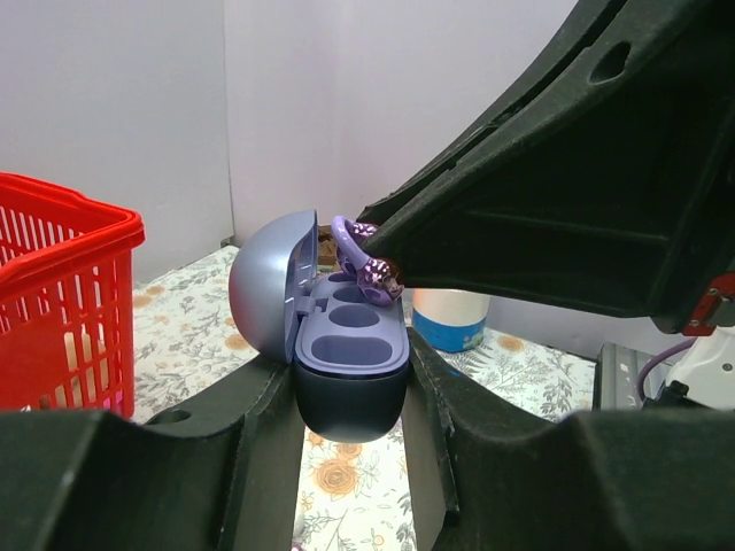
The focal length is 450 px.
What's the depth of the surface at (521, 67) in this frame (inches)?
24.1 inches
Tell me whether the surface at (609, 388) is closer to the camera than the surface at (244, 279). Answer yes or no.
No
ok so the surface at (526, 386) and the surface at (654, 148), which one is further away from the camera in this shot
The surface at (526, 386)
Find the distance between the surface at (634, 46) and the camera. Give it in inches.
3.4 inches
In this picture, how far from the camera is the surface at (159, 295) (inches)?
29.4 inches
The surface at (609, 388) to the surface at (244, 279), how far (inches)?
26.0 inches
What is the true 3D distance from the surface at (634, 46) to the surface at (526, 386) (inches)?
23.2 inches
